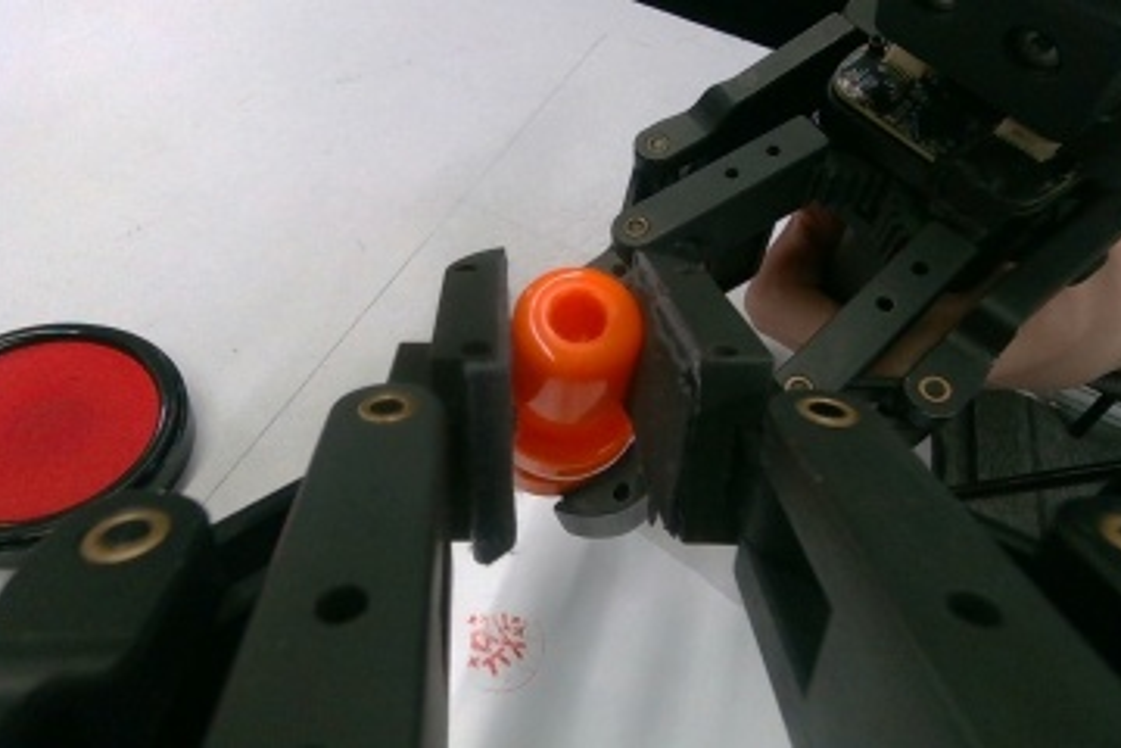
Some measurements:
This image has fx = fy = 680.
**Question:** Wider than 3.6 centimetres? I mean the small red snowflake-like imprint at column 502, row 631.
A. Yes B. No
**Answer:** B. No

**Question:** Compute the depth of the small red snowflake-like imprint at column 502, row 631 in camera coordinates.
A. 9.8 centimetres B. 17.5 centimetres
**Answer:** B. 17.5 centimetres

